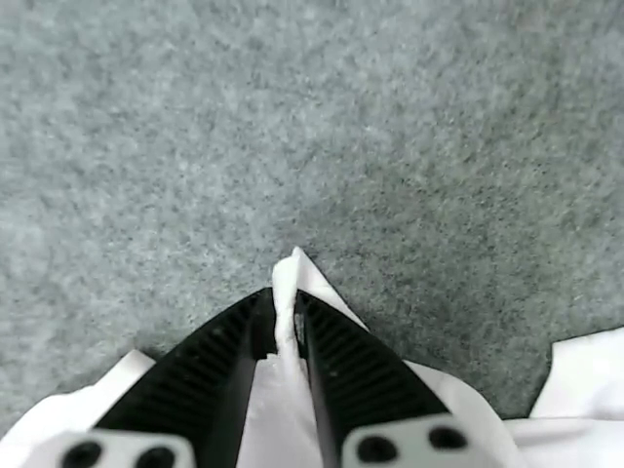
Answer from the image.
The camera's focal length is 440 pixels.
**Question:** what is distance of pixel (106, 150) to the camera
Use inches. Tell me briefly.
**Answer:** In this image, the depth of pixel (106, 150) is roughly 4.6 inches.

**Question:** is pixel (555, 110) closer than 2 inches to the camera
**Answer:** No.

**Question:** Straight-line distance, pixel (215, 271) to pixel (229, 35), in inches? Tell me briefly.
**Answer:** Pixel (215, 271) and pixel (229, 35) are 2.5 inches apart.

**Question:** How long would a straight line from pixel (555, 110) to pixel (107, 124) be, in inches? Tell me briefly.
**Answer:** Straight-line distance, pixel (555, 110) to pixel (107, 124): 4.7 inches.

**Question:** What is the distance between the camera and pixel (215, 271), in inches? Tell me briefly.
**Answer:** Pixel (215, 271) sits 5.1 inches from the camera.

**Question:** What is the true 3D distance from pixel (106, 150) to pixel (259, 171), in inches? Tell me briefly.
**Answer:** The 3D distance between pixel (106, 150) and pixel (259, 171) comes to 1.6 inches.

